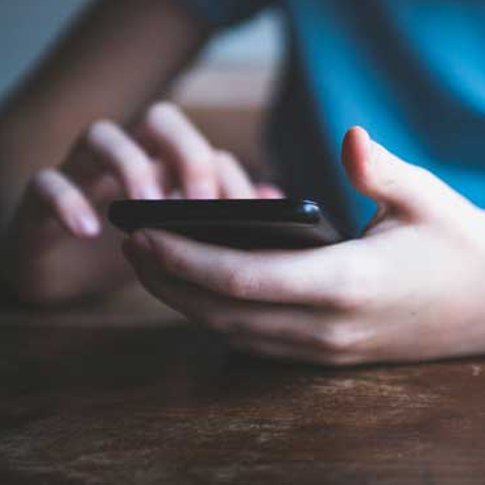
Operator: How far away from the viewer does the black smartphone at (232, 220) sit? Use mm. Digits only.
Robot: 440
